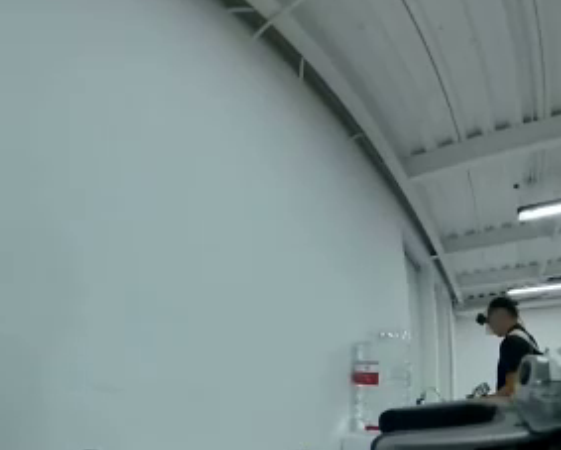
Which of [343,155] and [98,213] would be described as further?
[343,155]

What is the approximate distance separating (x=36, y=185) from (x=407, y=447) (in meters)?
0.673

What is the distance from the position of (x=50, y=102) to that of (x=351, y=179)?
1709mm

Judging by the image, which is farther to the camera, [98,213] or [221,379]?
[221,379]

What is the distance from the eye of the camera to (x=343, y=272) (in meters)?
1.497

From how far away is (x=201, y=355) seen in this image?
0.660m

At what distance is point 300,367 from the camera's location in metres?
0.987

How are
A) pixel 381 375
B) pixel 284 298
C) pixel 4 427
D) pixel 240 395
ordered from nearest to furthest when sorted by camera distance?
pixel 4 427 → pixel 240 395 → pixel 284 298 → pixel 381 375

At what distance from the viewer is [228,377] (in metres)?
0.709

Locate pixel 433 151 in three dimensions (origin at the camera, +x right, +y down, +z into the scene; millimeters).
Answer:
(1267, -640, 2582)

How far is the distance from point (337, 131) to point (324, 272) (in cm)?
110.5

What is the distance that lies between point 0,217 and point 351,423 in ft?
4.806

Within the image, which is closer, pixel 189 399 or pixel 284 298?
pixel 189 399

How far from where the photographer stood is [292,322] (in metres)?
1.024

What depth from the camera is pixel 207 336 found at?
69.5 cm

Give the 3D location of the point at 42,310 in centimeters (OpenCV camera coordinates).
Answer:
(-41.5, 13.0, 40.3)

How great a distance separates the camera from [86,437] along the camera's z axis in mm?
370

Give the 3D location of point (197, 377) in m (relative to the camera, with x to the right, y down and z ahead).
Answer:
(-0.188, 0.361, 0.628)

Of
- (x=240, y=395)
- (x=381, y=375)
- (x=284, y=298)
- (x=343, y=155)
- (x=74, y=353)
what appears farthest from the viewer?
(x=343, y=155)

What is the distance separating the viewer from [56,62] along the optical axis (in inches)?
23.31

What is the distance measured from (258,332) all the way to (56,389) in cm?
59.7

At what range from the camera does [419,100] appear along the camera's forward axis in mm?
2143

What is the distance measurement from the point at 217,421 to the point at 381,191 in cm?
227.7
